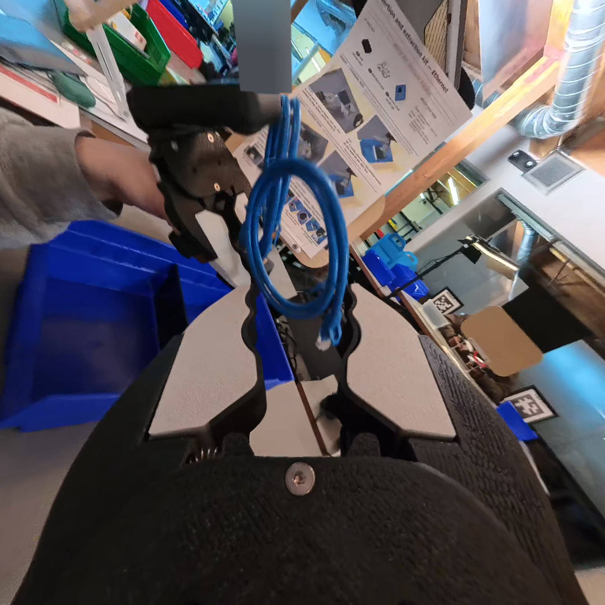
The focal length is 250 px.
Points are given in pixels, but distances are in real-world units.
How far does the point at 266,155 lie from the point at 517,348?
1.63 meters

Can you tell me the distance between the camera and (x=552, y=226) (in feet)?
9.86

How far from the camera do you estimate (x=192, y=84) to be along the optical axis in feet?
0.54

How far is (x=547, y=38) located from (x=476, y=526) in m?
3.61

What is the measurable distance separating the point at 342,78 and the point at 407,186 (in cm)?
258.5

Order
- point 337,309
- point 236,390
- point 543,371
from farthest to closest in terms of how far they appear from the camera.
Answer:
point 543,371, point 337,309, point 236,390

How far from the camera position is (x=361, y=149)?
0.55m

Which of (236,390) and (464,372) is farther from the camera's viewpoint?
(464,372)

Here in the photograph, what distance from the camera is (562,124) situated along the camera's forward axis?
2.23 meters

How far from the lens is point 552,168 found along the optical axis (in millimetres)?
3044

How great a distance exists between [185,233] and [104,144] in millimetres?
101

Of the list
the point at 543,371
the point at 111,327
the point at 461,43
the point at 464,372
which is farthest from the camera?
the point at 543,371

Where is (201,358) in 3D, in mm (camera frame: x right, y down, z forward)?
(-33, 18, 83)

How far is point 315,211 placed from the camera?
56.7 centimetres

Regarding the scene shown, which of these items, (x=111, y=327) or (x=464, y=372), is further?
(x=464, y=372)

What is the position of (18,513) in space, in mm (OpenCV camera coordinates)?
(-227, 168, 203)

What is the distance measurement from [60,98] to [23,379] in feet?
1.73

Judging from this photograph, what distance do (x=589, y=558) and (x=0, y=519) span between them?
14.562 feet

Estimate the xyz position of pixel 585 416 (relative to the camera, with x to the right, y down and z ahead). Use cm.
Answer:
(293.0, 117.6, 262.7)

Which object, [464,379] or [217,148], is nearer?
[464,379]

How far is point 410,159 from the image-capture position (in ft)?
1.83

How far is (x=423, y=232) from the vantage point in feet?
12.62

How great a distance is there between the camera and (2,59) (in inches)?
15.85

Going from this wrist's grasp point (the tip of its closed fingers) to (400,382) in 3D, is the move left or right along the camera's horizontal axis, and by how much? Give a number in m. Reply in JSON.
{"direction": "right", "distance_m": 0.030}

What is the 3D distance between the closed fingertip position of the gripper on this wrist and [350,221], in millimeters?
469

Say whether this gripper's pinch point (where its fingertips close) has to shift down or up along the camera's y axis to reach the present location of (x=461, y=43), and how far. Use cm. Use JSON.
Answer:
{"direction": "up", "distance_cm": 52.1}

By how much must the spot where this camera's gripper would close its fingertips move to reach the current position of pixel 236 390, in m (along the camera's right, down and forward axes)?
(-0.018, 0.033, -0.073)
